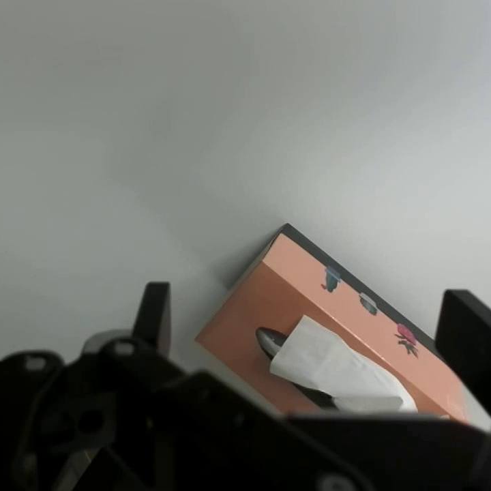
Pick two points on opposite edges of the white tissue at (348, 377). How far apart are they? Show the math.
Real span ≈ 4.5 cm
Edges: (333, 401), (362, 356)
Span in pixels = √((362 - 333)² + (401 - 356)²) = 54 px
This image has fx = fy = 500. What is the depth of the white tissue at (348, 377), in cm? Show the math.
Distance from the camera = focal length · real span / span in pixels = 500 · 4.5 / 54 = 41.7 cm
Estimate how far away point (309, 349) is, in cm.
42.5
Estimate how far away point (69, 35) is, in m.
0.56
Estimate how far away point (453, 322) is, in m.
0.15
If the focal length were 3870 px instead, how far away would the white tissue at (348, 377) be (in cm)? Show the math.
Distance from the camera = focal length · real span / span in pixels = 3870 · 4.5 / 54 = 322.5 cm
